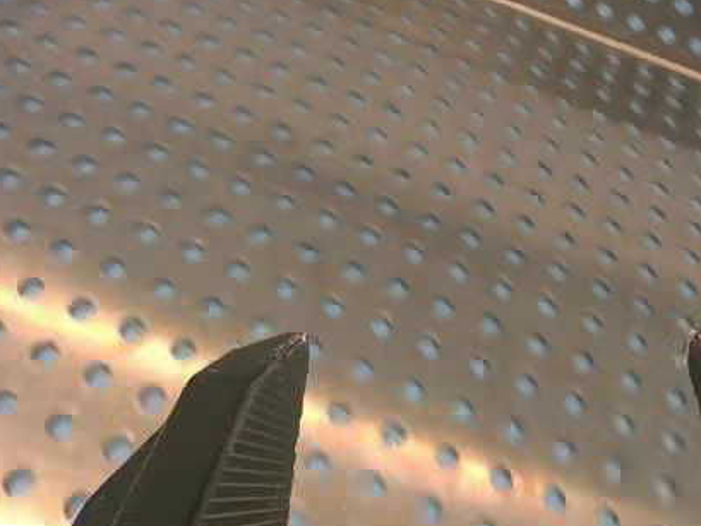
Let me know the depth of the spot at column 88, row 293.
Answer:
20.9 cm
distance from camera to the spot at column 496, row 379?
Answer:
20.9 cm
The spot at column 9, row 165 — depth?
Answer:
23.6 cm
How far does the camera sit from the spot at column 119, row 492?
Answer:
6.7 cm
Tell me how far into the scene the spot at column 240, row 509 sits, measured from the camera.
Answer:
7.2 cm
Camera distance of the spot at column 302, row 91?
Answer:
27.9 cm
